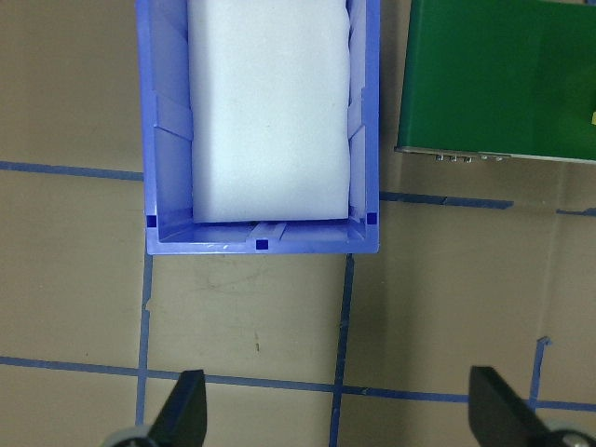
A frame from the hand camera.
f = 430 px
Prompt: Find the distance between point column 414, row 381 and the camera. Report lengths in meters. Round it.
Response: Looks like 0.53 m.

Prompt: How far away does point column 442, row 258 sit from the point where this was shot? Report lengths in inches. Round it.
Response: The camera is 20 in from point column 442, row 258.

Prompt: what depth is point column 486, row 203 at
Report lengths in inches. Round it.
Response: Maybe 20 in.

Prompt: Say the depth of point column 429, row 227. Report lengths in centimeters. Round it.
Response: Around 51 cm.

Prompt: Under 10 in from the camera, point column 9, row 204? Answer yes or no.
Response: no

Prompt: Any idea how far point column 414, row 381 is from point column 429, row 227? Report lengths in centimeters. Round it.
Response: That's roughly 19 cm.

